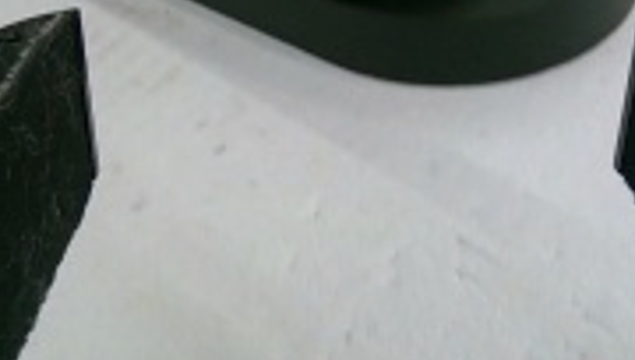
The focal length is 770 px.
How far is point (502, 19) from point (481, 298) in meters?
0.089

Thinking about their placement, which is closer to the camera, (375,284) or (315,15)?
(375,284)

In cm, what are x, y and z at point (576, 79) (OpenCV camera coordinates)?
(8.8, -3.4, 25.9)

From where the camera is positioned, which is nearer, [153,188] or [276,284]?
[276,284]

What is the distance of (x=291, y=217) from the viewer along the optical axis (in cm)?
23.3

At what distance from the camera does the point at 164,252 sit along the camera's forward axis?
0.229 meters

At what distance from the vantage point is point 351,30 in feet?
0.846

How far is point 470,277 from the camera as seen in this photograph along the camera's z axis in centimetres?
21.4

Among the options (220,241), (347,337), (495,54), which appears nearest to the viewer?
(347,337)

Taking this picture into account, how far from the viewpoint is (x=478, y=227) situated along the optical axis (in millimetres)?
224

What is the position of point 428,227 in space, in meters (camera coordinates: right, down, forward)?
(0.032, 0.013, 0.226)

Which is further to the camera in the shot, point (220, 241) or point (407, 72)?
point (407, 72)

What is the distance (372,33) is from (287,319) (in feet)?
0.329

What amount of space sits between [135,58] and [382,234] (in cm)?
12.6

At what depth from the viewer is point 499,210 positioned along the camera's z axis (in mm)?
228

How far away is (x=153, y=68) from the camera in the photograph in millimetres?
285

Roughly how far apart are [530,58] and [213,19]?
0.125 metres

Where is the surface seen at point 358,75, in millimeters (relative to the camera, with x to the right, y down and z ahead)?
(14, -37, 272)

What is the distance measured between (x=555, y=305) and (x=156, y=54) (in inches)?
6.69

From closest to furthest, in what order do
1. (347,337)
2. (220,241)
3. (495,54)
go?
(347,337) → (220,241) → (495,54)

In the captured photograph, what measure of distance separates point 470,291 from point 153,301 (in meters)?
0.087

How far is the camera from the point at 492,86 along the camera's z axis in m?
0.262

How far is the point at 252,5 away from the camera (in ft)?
0.934
